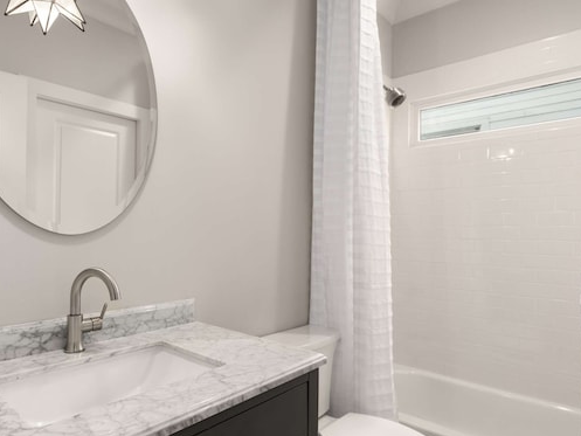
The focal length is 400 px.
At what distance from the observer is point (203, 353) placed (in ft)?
3.23

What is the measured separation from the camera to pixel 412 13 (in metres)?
2.67

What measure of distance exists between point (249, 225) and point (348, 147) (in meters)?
0.54

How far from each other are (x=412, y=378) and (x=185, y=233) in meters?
1.85

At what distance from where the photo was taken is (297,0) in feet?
6.11

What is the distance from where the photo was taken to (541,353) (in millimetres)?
2175

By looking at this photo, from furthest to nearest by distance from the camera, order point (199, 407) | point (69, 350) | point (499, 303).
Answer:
point (499, 303) → point (69, 350) → point (199, 407)

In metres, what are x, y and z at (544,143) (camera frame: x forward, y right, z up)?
(2.21, 1.31, 0.38)

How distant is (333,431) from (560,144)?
1.82 m

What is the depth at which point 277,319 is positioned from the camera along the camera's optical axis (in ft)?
5.62

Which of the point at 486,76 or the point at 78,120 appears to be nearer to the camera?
the point at 78,120

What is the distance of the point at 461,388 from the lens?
2348 millimetres

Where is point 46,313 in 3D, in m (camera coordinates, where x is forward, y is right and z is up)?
(1.00, -0.65, -0.25)

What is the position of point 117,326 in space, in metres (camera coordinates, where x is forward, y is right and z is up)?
(1.11, -0.50, -0.32)

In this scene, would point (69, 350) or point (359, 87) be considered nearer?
point (69, 350)

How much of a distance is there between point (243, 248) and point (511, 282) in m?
1.57

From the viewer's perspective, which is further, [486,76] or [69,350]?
[486,76]

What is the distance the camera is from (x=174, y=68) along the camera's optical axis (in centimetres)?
133

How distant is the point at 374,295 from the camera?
67.2 inches

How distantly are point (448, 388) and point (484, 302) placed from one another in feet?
1.81

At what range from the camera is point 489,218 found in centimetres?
235

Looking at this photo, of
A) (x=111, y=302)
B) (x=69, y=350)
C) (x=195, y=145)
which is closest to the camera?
(x=69, y=350)

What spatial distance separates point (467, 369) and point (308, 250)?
1285mm
